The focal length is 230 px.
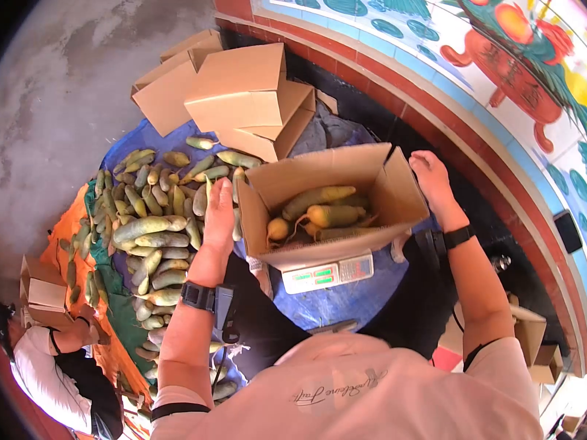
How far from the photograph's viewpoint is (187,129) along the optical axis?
104.7cm

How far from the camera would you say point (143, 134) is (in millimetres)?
1074

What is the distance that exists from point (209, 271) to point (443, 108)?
70.1 cm

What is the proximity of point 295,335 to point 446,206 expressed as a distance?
1.327 ft

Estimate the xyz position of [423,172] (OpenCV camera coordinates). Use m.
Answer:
(0.220, -0.081, 0.333)

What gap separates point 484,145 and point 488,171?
0.081 metres

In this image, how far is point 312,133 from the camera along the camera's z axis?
1.002 metres

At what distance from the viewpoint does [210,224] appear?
33.8cm

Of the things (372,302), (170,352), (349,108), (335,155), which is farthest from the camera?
(349,108)

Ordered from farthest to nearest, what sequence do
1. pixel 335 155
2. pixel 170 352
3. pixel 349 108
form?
pixel 349 108 > pixel 335 155 > pixel 170 352

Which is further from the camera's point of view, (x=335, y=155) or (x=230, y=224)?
(x=335, y=155)

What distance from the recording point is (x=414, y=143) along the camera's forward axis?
0.673m

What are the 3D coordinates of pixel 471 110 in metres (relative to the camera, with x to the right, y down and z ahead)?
(0.487, -0.308, 0.426)

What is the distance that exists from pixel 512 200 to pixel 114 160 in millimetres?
1885

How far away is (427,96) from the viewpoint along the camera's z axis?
1.647ft

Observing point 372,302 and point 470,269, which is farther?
point 372,302

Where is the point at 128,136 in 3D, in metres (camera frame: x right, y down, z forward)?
(-1.079, -0.530, 1.096)

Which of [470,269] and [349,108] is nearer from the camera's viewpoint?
[470,269]

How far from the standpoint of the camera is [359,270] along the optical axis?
77.2cm

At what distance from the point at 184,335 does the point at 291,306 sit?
0.559 m

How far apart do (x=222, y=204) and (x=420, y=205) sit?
385 mm

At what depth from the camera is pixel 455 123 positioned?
48.3 centimetres

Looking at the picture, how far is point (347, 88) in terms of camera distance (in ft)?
2.522
